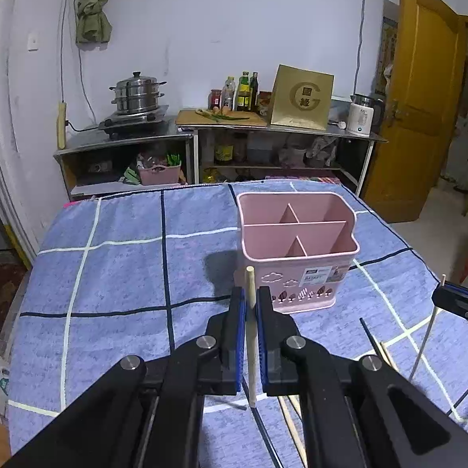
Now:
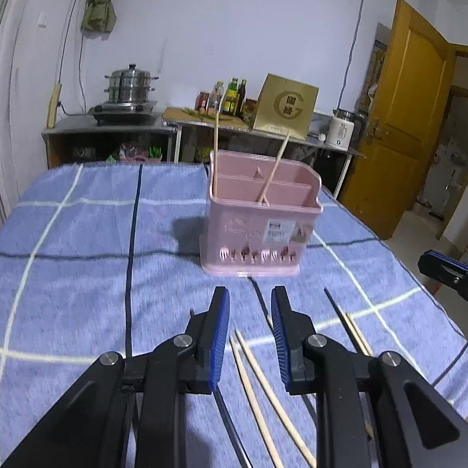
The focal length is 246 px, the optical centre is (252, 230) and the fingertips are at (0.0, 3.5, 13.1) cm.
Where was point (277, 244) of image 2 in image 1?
[314, 286]
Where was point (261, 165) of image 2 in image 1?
[290, 199]
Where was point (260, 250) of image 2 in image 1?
[297, 292]
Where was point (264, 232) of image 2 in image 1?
[301, 278]
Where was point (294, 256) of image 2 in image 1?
[331, 291]
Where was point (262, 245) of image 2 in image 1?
[299, 288]
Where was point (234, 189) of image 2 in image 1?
[267, 238]
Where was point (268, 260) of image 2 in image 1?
[305, 298]
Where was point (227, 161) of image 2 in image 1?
[255, 201]
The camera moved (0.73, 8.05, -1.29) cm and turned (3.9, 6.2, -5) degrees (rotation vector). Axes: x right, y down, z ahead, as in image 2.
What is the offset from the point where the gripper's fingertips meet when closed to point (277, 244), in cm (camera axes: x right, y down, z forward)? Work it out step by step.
Same point in image 1: (314, 286)
Lens distortion: small
Without the rotation = (314, 286) rotated by (-3.9, -6.2, 5) degrees = (281, 307)
Parallax in y = 307 − 244 = 63 px
Pixels from centre = 307 − 230 = 77 px
Depth = (focal length × move down − pixels from centre × move ahead) ÷ parallax = (246 × 8.05 − 77 × (-1.29)) ÷ 63 = (1980.3 − (-99.33)) ÷ 63 = 2079.63 ÷ 63 = 33.0 cm
Right of the camera = (x − centre x) × depth ÷ focal length = (277 − 252) × 33.0 ÷ 246 = 3.4 cm
Down from the camera = (y − centre y) × depth ÷ focal length = (244 − 230) × 33.0 ÷ 246 = 1.9 cm
From the fingertips = (right, down, depth) − fingertips = (3.4, 1.9, 33.0) − (0.0, 3.5, 13.1) = (3.4, -1.6, 19.9) cm
If I closed now, would that point be between the fingertips? no
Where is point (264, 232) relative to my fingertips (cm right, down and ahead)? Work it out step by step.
Same point in image 1: (301, 278)
Lens distortion: small
Without the rotation = (301, 278) rotated by (-3.9, -6.2, 5) degrees = (269, 298)
Parallax in y = 298 − 232 = 66 px
Pixels from centre = 298 − 230 = 68 px
Depth = (focal length × move down − pixels from centre × move ahead) ÷ parallax = (246 × 8.05 − 68 × (-1.29)) ÷ 66 = (1980.3 − (-87.72)) ÷ 66 = 2068.02 ÷ 66 = 31.3 cm
Right of the camera = (x − centre x) × depth ÷ focal length = (264 − 252) × 31.3 ÷ 246 = 1.5 cm
Down from the camera = (y − centre y) × depth ÷ focal length = (232 − 230) × 31.3 ÷ 246 = 0.3 cm
From the fingertips = (right, down, depth) − fingertips = (1.5, 0.3, 31.3) − (0.0, 3.5, 13.1) = (1.5, -3.2, 18.2) cm
If I closed now, would that point be between the fingertips? no
